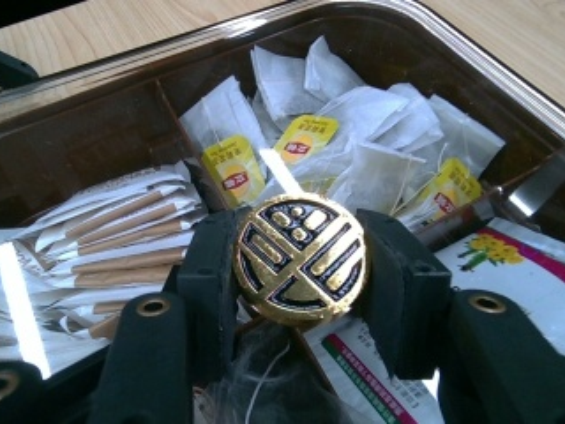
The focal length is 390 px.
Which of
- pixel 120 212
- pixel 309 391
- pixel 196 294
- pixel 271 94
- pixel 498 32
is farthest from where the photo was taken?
pixel 498 32

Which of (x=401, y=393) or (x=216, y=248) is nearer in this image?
(x=216, y=248)

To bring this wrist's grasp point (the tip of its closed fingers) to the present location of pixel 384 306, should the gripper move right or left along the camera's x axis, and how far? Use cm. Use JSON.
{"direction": "right", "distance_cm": 1.8}

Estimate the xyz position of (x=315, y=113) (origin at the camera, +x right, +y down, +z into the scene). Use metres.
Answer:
(0.016, -0.048, 0.190)

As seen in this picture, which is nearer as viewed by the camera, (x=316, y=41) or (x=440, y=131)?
(x=440, y=131)

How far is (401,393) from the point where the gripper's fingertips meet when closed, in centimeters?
6.2

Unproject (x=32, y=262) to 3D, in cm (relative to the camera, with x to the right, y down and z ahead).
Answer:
(-10.1, 2.0, 15.0)

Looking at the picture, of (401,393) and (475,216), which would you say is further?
(475,216)

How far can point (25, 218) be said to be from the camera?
19.2cm

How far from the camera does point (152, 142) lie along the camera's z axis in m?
0.202

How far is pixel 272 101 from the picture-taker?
0.618 feet

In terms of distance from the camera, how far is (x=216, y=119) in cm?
18.8

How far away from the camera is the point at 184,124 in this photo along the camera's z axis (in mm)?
196

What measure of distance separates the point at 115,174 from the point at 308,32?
0.128 metres

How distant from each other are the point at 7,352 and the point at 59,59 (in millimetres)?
243

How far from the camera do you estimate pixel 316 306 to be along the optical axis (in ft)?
0.268

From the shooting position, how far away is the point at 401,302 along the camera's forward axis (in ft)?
0.242

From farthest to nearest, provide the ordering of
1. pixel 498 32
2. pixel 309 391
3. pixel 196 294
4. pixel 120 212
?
pixel 498 32
pixel 120 212
pixel 309 391
pixel 196 294

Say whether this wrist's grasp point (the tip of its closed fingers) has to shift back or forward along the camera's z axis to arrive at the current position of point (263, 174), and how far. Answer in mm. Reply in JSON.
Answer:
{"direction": "forward", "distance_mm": 67}

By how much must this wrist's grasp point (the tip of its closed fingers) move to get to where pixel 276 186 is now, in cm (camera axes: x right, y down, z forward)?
(-0.5, -1.6, 3.8)

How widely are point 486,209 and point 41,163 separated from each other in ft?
0.674

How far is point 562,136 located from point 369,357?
0.114m

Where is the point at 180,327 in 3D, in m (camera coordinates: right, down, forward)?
(-0.016, 0.019, 0.061)

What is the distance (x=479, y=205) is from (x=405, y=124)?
4.7 centimetres

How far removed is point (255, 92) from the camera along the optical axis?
19.6 cm

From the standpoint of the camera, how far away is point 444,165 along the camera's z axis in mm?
178

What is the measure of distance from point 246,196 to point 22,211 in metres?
0.118
